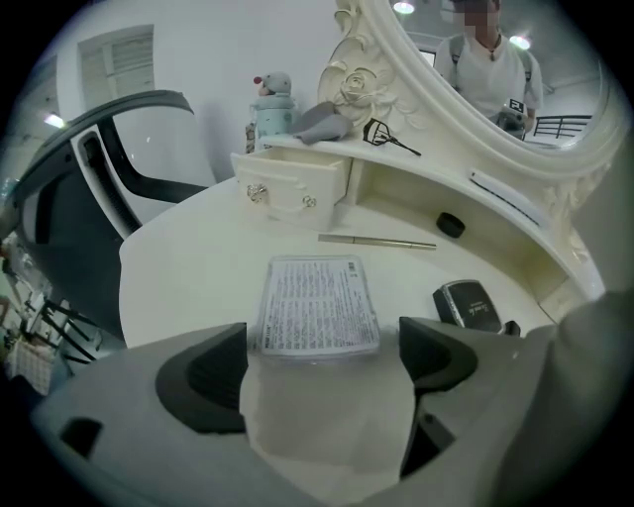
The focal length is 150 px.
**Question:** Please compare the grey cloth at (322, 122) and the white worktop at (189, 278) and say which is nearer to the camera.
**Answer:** the white worktop

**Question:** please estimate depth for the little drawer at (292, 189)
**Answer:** 15 cm

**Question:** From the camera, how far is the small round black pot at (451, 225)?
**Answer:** 19 cm

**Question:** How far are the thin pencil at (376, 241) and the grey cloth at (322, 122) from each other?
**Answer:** 19 cm

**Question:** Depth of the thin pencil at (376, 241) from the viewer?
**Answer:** 17 cm

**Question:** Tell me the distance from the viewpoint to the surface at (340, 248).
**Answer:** 17 cm

